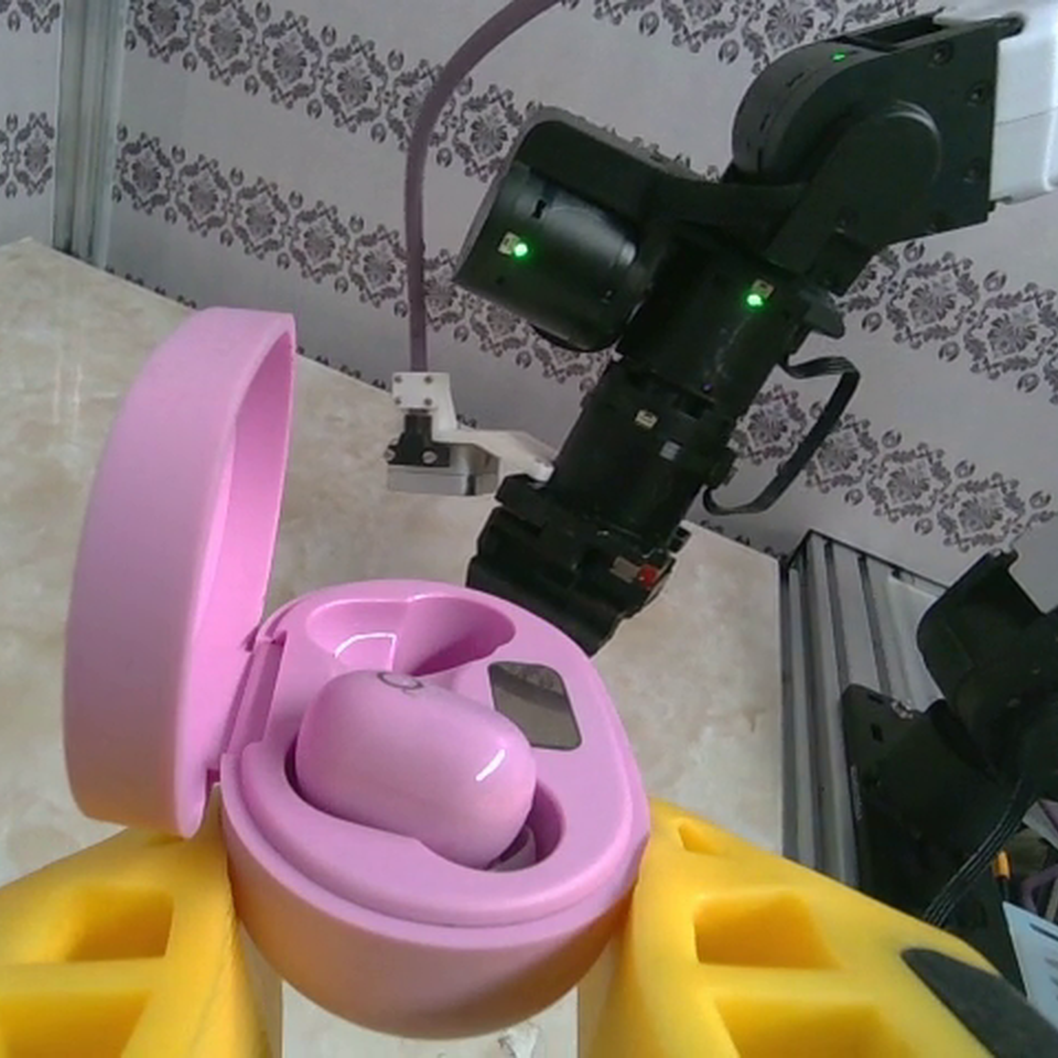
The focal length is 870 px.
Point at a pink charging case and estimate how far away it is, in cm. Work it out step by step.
Pixel: (461, 931)
Edge pixels: (100, 464), (561, 992)
Span in pixels = sqrt((561 - 100)**2 + (992 - 464)**2) = 701 px
Real span ~ 5.8 cm
Distance from the camera = focal length * real span / span in pixels = 870 * 5.8 / 701 = 7.2 cm
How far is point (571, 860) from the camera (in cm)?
7.2
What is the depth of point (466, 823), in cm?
7.2
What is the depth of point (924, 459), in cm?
67.6
